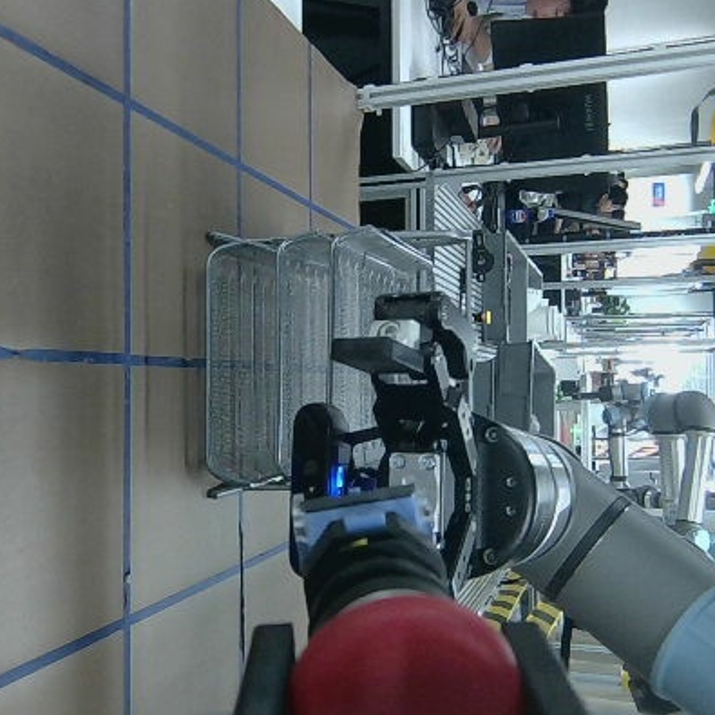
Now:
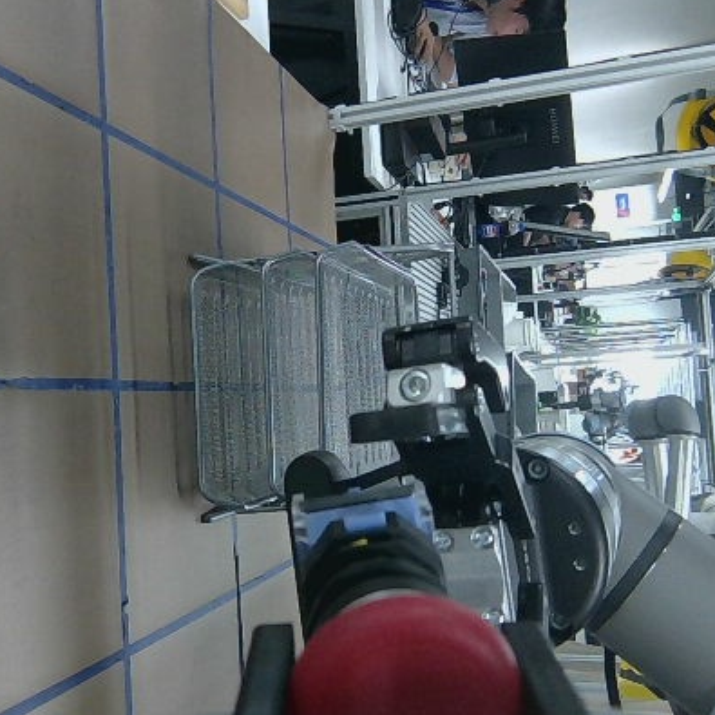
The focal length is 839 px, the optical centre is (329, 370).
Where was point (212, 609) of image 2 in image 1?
[215, 582]
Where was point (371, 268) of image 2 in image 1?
[389, 253]
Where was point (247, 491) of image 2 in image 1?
[253, 469]
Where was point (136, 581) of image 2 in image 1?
[140, 553]
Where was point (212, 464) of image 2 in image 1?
[220, 441]
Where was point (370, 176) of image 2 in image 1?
[398, 157]
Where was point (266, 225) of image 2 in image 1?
[288, 204]
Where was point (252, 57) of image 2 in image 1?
[281, 34]
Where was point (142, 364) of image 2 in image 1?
[154, 340]
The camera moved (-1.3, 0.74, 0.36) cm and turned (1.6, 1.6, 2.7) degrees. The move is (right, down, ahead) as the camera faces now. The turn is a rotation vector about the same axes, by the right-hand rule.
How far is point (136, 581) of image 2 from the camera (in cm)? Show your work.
In image 1: (140, 553)
Lens distortion: small
Corrected for the turn = (140, 553) rotated by (-1.6, -1.6, -2.7) degrees = (123, 588)
Disparity in x = 123 - 136 = -13 px
Pixels from centre = 123 - 329 = -206 px
Depth = (focal length · move right - pixels from centre · move ahead) / disparity = (839 · (-1.3) - (-206) · 0.36) / (-13) = (-1090.7 - (-74.16)) / (-13) = -1016.54 / (-13) = 78.2 cm
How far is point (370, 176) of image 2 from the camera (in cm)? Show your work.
In image 1: (398, 157)
Lens distortion: small
Corrected for the turn = (398, 157) rotated by (-1.6, -1.6, -2.7) degrees = (365, 180)
Disparity in x = 365 - 370 = -5 px, too small to triangulate
Estimated depth ≈ 202.5 cm
